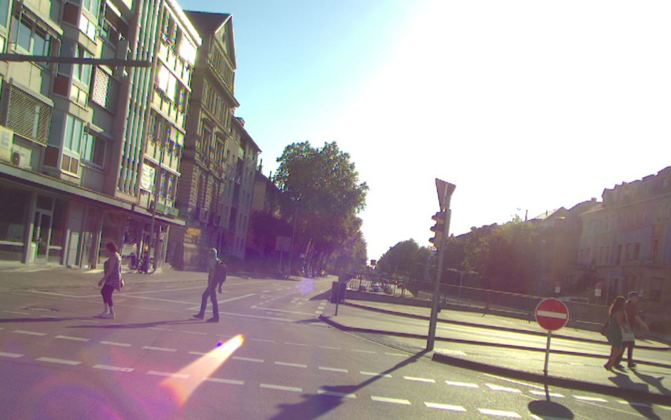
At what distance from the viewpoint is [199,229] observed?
177 feet

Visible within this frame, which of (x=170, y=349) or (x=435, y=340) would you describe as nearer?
(x=170, y=349)

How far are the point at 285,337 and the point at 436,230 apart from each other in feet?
14.5

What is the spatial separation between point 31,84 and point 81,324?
17152 mm

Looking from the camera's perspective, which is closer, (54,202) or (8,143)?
(8,143)

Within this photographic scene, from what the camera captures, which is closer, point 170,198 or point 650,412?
point 650,412

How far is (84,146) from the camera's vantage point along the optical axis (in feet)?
110

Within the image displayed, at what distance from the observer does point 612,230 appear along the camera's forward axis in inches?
2981

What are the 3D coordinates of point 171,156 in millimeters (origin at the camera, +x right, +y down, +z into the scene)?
(-11307, -3482, 43634)

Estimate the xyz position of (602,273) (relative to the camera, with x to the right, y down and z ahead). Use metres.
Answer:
(31.74, 7.33, 75.49)

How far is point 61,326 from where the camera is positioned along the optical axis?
35.9 feet

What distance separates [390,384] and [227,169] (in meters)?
61.7

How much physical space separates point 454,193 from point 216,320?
6563mm

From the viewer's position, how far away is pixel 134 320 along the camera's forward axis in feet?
44.0

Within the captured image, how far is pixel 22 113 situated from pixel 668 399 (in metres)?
24.1

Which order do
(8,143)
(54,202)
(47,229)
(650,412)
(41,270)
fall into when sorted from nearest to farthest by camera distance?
(650,412), (8,143), (41,270), (54,202), (47,229)

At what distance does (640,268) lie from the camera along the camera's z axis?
60429mm

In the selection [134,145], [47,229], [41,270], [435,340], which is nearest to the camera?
[435,340]

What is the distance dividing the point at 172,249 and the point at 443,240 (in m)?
37.0

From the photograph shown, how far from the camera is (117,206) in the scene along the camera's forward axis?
33022 mm

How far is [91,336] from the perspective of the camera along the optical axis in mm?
10169

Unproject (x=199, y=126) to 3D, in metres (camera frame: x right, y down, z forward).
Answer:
(-10.92, -6.36, 51.18)

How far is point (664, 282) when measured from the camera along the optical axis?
59.5 meters
